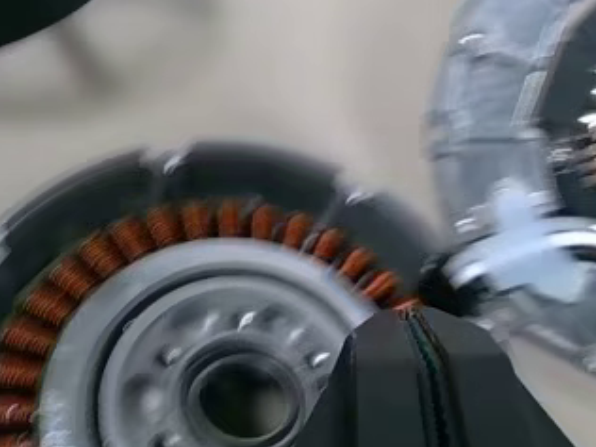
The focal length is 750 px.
Between pixel (310,191) and pixel (29,425), the object deeper in the scene is pixel (310,191).
Between pixel (74,334) and pixel (121,278), the distance is 1.2 cm.
Measured from the camera, pixel (159,315) is 12.0 cm away.
Pixel (578,168) lies at roughly 12.8 cm from the camera.
The estimated depth of pixel (74,334) from the camera is 11.6 cm.
The distance from the camera to pixel (249,242) comes out to 13.3 cm.
The distance of pixel (249,242) from pixel (159,315) is about 2.2 cm.
From the lens, pixel (121,278) is about 12.3 cm away.
